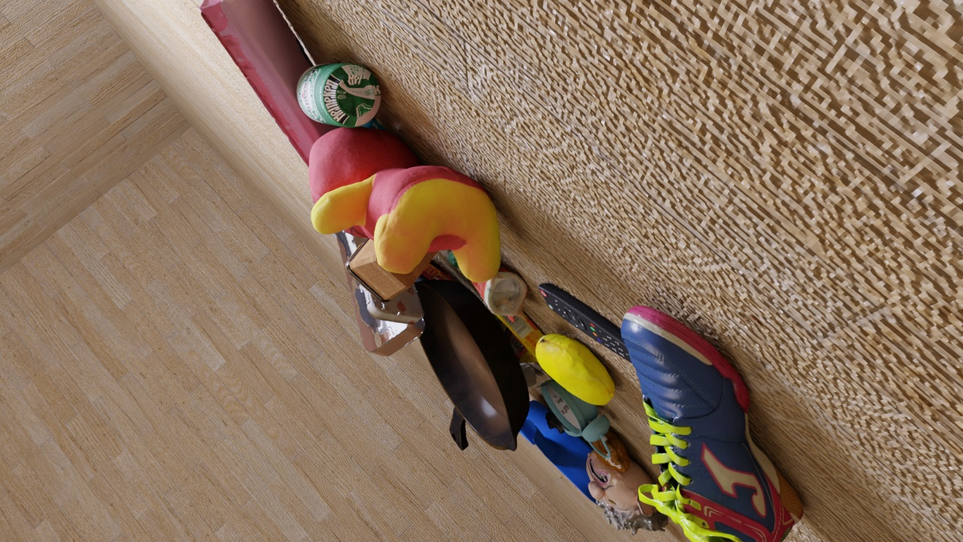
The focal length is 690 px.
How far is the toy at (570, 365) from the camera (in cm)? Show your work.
Edges: (538, 339), (613, 398)
Physical size ≈ 9.5 cm
Apparent size = √((613 − 538)² + (398 − 339)²) = 95 px
Depth = focal length × physical size ÷ apparent size = 690 × 9.5 ÷ 95 = 69.0 cm
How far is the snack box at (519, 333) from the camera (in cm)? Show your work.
Edges: (510, 315), (535, 361)
Physical size ≈ 6.4 cm
Apparent size = √((535 − 510)² + (361 − 315)²) = 52 px
Depth = focal length × physical size ÷ apparent size = 690 × 6.4 ÷ 52 = 84.9 cm
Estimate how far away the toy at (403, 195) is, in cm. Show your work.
Edges: (309, 156), (500, 265)
Physical size ≈ 19.3 cm
Apparent size = √((500 − 309)² + (265 − 156)²) = 220 px
Depth = focal length × physical size ÷ apparent size = 690 × 19.3 ÷ 220 = 60.5 cm
